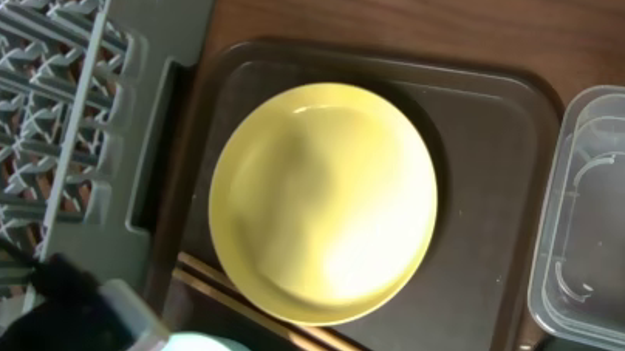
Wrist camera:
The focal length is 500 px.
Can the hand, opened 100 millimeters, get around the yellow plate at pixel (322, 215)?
nope
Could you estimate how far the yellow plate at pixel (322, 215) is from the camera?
Somewhere near 40.0 centimeters.
